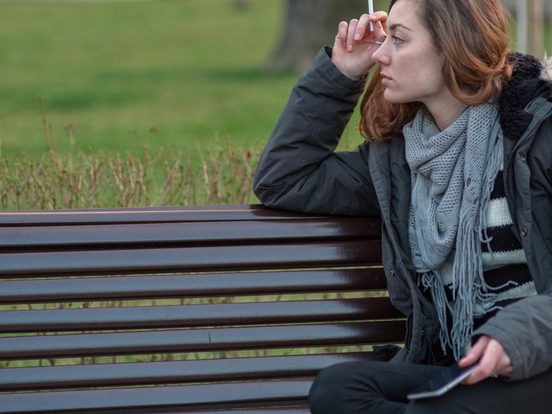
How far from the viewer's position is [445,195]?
2.60 m

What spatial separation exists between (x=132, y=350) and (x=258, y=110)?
19.8 feet

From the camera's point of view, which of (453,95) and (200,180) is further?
(200,180)

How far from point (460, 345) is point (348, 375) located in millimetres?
338

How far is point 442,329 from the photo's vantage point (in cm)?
269

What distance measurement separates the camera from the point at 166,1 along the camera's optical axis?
20522 millimetres

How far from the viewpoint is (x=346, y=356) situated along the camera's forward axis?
2.84 metres

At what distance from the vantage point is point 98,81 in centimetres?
1106

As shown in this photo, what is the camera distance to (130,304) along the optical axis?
3.59 meters

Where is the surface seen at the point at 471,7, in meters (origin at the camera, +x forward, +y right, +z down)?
(2.54, 0.51, -0.52)

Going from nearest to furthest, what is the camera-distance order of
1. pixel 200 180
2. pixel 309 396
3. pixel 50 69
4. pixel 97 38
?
pixel 309 396
pixel 200 180
pixel 50 69
pixel 97 38

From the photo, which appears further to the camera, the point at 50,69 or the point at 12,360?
the point at 50,69

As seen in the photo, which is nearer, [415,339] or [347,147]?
[415,339]

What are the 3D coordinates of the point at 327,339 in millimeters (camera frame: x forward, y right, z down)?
(2827, 150, 384)

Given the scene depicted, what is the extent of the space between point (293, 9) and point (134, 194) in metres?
7.13

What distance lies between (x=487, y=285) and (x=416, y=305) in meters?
0.20

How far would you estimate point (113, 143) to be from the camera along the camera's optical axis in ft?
25.2

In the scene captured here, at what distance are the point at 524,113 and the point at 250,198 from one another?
5.72 feet

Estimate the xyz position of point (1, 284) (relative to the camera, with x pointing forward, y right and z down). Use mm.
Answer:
(2761, -774, 218)

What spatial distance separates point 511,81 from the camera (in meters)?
2.57

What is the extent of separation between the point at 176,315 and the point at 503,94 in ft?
3.59

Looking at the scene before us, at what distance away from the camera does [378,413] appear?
2.44 meters

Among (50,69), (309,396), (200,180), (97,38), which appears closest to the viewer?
(309,396)
